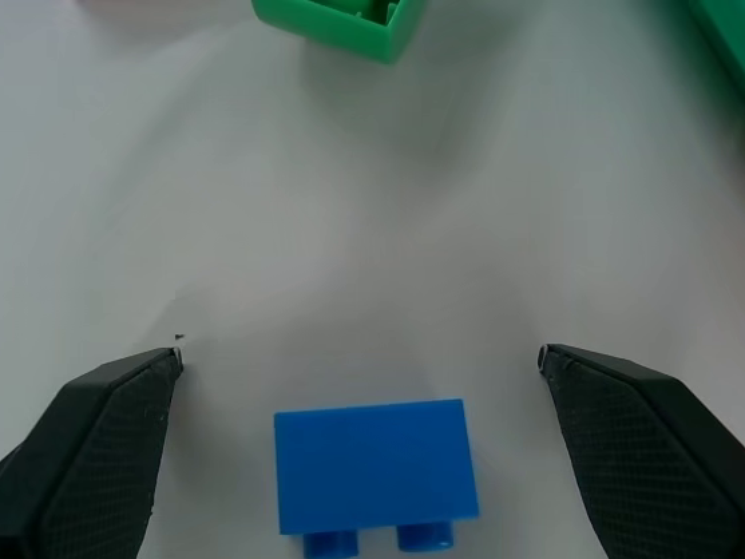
> Verify: width of the small blue block > 30 mm? Answer yes or no.
no
> I'm curious how long the small blue block is. I need it in millimeters.
29 mm
> Can you tell how far the small blue block is from the camera? I need it in millimeters.
79 mm
